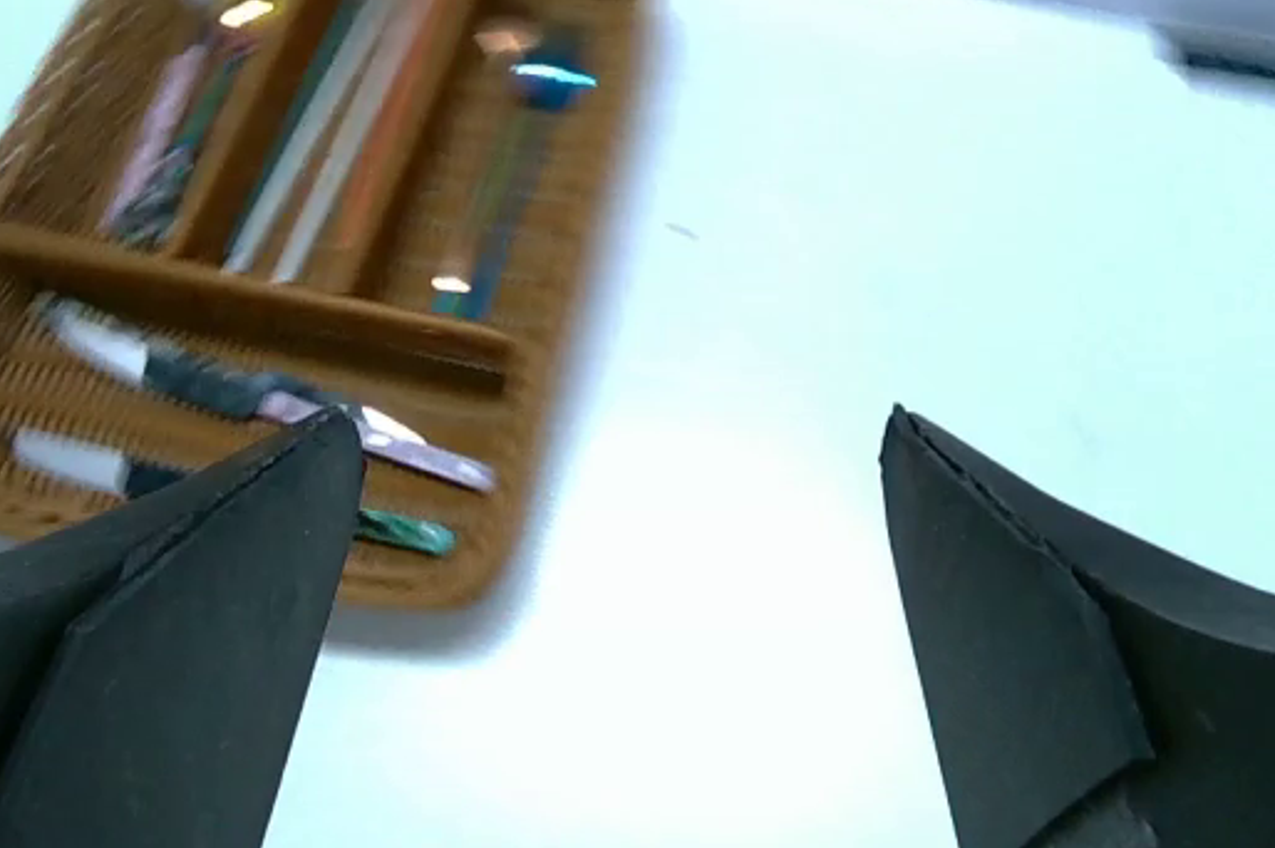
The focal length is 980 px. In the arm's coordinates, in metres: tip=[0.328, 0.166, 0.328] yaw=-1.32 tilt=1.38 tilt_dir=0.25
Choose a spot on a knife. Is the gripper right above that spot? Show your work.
Knife: at (95, 467)
Spot straight below the gripper: (636, 706)
Offset right in the picture ≈ -0.262 m
Offset up in the picture ≈ 0.103 m
Picture right, in the arm's axes = (cos(yaw), sin(yaw)) = (cos(-1.32), sin(-1.32)) = (0.248, -0.969)
Picture up, in the arm's axes = (-sin(yaw), cos(yaw)) = (0.969, 0.248)
Move = offset right × picture right + offset up × picture up = -0.262 × (0.248, -0.969) + 0.103 × (0.969, 0.248) = (0.035, 0.279) m
Target = tip + move = (0.328, 0.166) + (0.035, 0.279) = (0.363, 0.445) m
Distance to move = √(0.035² + 0.279²) = 0.281 m
Lined up (within 0.02 m)? 0.281 ≥ 0.02, so no
